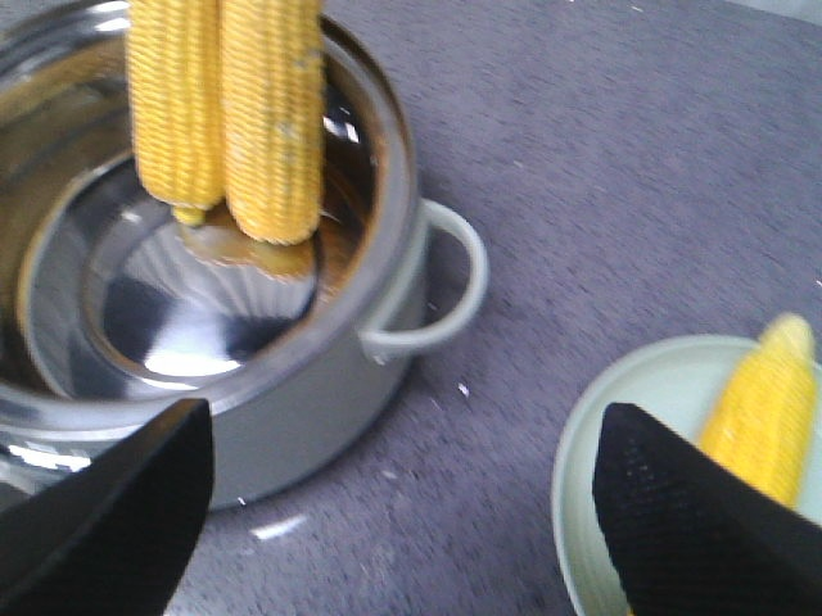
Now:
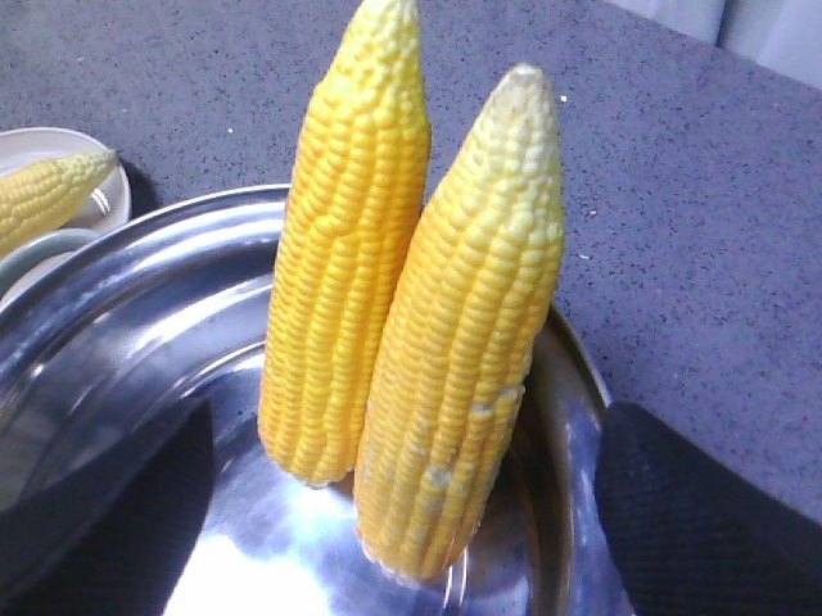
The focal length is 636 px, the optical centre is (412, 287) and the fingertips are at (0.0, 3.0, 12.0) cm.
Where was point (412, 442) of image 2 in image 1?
[262, 103]
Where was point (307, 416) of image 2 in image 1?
[180, 137]
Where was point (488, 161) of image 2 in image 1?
out of view
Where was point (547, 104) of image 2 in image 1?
out of view
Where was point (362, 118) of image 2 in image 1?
out of view
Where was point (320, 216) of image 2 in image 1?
out of view
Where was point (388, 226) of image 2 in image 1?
out of view
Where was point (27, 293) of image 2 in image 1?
out of view
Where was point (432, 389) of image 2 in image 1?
[264, 53]
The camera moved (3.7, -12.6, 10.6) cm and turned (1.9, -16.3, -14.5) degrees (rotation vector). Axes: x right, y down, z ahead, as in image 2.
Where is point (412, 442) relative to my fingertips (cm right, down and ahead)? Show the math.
Same point in image 1: (262, 103)
Lens distortion: small
Without the rotation = (262, 103) rotated by (-1.9, 16.3, 14.5) degrees = (491, 120)
Disparity in y = 120 - 442 = -322 px
Pixels from centre = 120 - 287 = -167 px
Depth = (focal length * move down - pixels from centre * move ahead) / disparity = (636 * (-12.6) - (-167) * 10.6) / (-322) = (-8013.6 - (-1770.2)) / (-322) = -6243.4 / (-322) = 19.4 cm
Right of the camera = (x - centre x) * depth / focal length = (412 - 412) * 19.4 / 636 = 0.0 cm
Down from the camera = (y - centre y) * depth / focal length = (442 - 287) * 19.4 / 636 = 4.7 cm
From the fingertips = (right, down, depth) - fingertips = (0.0, 4.7, 19.4) - (0.0, 3.0, 12.0) = (0.0, 1.7, 7.4) cm
Would closing now pinch that exact spot? no
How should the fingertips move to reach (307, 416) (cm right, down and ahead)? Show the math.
Same point in image 1: (180, 137)
Lens distortion: small
Without the rotation = (180, 137) rotated by (-1.9, 16.3, 14.5) degrees = (408, 138)
Disparity in y = 138 - 416 = -278 px
Pixels from centre = 138 - 287 = -149 px
Depth = (focal length * move down - pixels from centre * move ahead) / disparity = (636 * (-12.6) - (-149) * 10.6) / (-278) = (-8013.6 - (-1579.4)) / (-278) = -6434.2 / (-278) = 23.1 cm
Right of the camera = (x - centre x) * depth / focal length = (307 - 412) * 23.1 / 636 = -3.8 cm
Down from the camera = (y - centre y) * depth / focal length = (416 - 287) * 23.1 / 636 = 4.7 cm
From the fingertips = (right, down, depth) - fingertips = (-3.8, 4.7, 23.1) - (0.0, 3.0, 12.0) = (-3.8, 1.7, 11.1) cm
Would closing now pinch that exact spot? no
